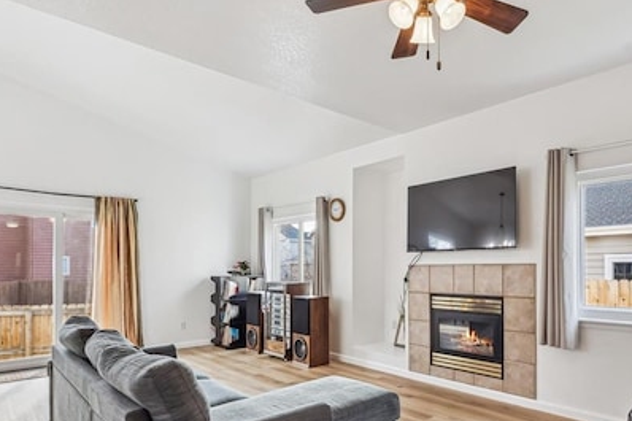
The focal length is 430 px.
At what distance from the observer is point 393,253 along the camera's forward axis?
541cm

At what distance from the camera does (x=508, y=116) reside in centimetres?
372

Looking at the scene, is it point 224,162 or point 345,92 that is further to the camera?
point 224,162

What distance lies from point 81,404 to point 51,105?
15.7ft

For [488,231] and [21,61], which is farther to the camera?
[21,61]

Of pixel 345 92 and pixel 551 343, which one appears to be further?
pixel 345 92

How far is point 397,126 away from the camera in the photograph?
4.54m

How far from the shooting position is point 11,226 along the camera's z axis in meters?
5.66

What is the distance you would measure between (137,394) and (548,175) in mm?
3146

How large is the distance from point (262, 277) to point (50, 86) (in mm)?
3487

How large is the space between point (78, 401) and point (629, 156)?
12.5 feet

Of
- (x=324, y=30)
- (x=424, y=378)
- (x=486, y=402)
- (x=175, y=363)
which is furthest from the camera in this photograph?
(x=424, y=378)

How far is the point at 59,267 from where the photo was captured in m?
5.82

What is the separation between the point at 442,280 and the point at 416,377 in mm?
1069

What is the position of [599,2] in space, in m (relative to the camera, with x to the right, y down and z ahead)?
(1.58, -1.15, 2.35)

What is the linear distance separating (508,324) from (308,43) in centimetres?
273

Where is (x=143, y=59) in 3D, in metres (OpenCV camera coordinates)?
(-1.63, -1.44, 4.69)

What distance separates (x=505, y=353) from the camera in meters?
3.48

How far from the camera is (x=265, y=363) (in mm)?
5345

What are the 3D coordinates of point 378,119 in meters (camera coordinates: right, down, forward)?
(0.65, -0.88, 4.36)

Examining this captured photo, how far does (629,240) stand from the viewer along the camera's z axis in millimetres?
2974

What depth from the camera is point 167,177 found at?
21.9 feet

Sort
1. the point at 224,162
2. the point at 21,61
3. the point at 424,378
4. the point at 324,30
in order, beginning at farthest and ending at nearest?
the point at 224,162
the point at 21,61
the point at 424,378
the point at 324,30
